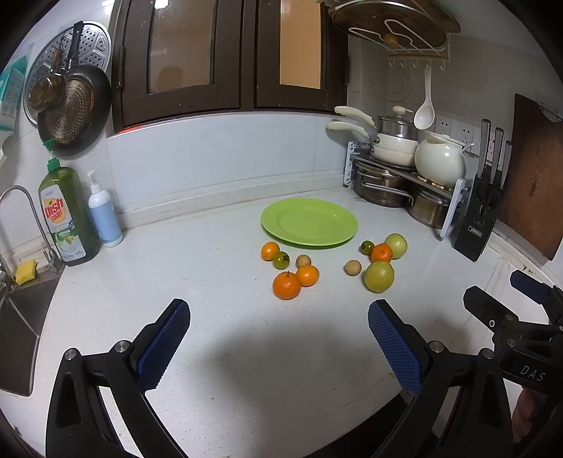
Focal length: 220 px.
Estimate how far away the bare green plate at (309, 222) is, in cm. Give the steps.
Real size ≈ 21.7 cm
Edge pixels: (260, 219), (358, 227)
Size in pixels = √((358 - 260)² + (227 - 219)²) = 98 px
Distance = focal length × real size / size in pixels = 220 × 21.7 / 98 = 48.7 cm
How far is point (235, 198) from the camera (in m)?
0.582
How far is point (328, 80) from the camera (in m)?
0.582
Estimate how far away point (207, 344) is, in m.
0.239
